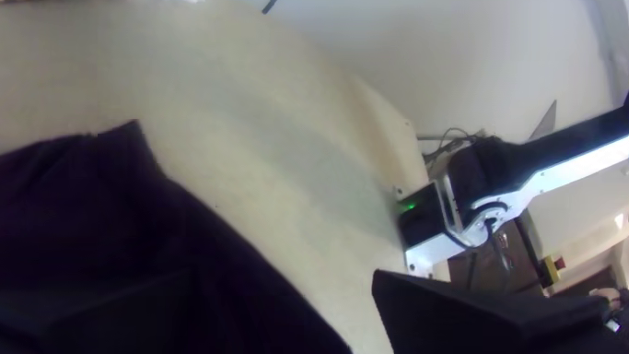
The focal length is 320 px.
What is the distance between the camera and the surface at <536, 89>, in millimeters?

I'd estimate 1002 millimeters.

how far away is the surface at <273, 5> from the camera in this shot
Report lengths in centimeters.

98.1 centimeters.

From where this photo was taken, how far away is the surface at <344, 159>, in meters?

0.333 meters.

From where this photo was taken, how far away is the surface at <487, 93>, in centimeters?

The depth is 107.4 centimeters.

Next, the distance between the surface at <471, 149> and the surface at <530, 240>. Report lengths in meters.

Roughly 0.604 meters.

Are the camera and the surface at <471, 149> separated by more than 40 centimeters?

nope

